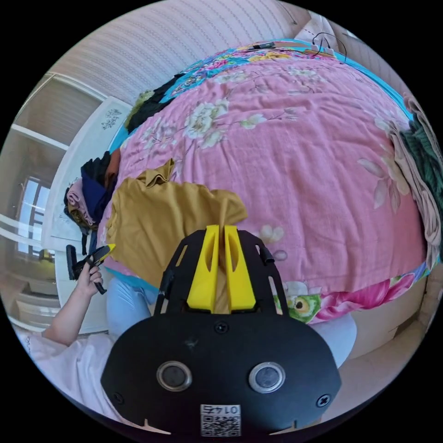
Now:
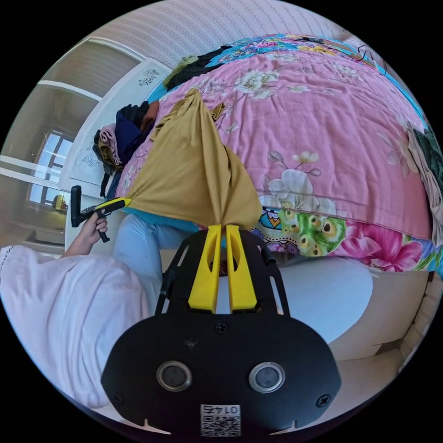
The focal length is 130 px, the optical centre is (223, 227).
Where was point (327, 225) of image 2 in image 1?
[299, 303]
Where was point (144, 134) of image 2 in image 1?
[109, 191]
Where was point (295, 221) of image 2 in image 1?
hidden
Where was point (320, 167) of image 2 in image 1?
[285, 247]
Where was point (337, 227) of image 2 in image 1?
[310, 302]
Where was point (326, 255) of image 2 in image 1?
hidden
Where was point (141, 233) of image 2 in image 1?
[128, 299]
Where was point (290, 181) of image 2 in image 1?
hidden
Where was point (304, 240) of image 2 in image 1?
hidden
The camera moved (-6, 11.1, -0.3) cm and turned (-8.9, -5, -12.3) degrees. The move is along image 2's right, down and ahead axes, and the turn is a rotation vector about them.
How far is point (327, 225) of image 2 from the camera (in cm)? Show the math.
In image 1: (299, 303)
Lens distortion: too large to triangulate
Depth by eye ~ 16.0 cm
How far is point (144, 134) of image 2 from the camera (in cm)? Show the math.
In image 1: (109, 191)
Lens distortion: too large to triangulate
Depth by eye ~ 51.2 cm
